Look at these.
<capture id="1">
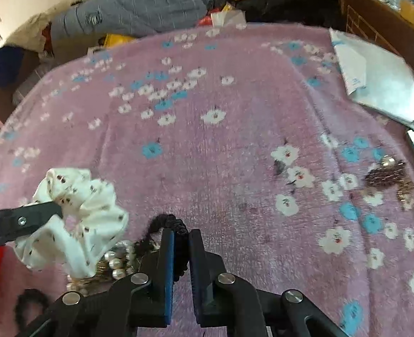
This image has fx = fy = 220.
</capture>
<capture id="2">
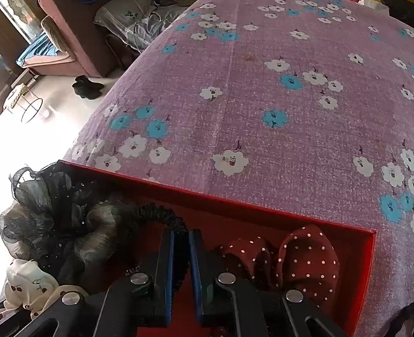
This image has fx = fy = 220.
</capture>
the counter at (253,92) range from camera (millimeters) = 200
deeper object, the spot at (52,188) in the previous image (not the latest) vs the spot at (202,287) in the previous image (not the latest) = spot at (52,188) in the previous image (not the latest)
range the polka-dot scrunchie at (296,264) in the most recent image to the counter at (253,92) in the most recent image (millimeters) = 157
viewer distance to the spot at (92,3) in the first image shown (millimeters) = 1100
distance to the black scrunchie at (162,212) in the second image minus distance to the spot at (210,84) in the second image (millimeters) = -82
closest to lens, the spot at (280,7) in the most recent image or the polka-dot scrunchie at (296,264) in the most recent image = polka-dot scrunchie at (296,264) in the most recent image
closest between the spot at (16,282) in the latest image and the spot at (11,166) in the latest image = spot at (16,282) in the latest image
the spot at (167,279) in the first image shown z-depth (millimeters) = 75
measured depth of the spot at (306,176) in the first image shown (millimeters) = 180
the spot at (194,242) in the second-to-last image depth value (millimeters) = 102
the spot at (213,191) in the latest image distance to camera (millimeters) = 164
